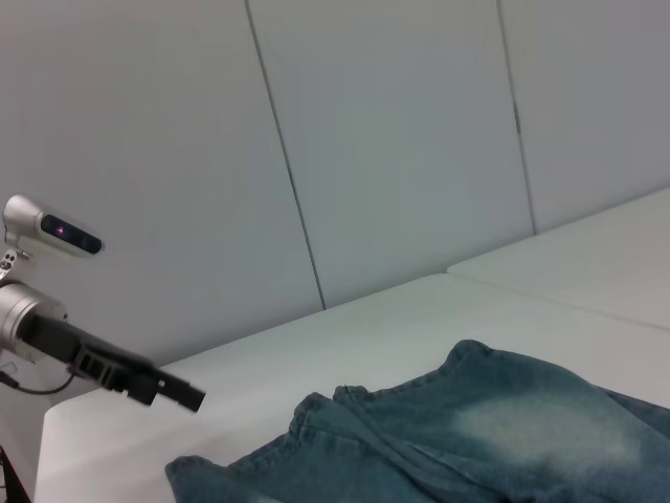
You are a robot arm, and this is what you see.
> Give me the depth of pixel (393, 190). In cm, please.
97.1 centimetres.
> Depth ordering question: pixel (595, 135) in front of pixel (281, 262) relative to the camera?
No.
> is pixel (186, 108) behind pixel (487, 79) depth-wise
No.
> How far is it from pixel (281, 262) over to pixel (588, 233) (cm)?
49.2 centimetres.
> Camera distance of pixel (437, 16) (cm)?
94.6 centimetres.
